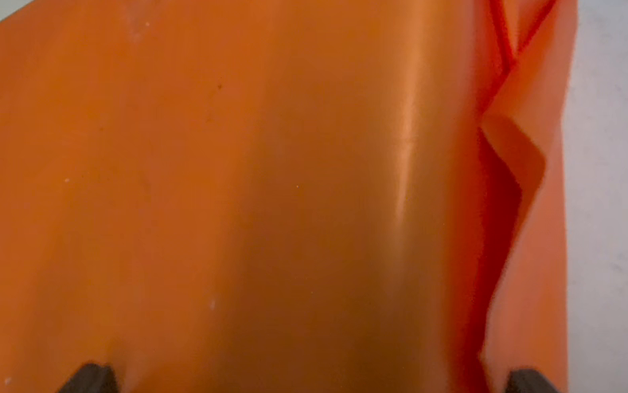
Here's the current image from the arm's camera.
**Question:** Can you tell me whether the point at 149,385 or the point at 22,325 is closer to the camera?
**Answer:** That would be the point at 149,385.

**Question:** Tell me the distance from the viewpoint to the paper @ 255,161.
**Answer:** It's 3.8 in away.

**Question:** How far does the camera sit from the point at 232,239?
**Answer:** 3.8 in or so.

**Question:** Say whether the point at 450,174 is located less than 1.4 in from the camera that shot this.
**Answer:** No.

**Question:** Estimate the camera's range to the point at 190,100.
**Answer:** Its depth is about 4.3 in.

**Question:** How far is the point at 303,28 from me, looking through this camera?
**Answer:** 3.7 in.

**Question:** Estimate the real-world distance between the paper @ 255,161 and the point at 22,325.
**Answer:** They're about 3.0 in apart.

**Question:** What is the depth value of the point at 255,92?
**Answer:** Somewhere near 3.9 in.

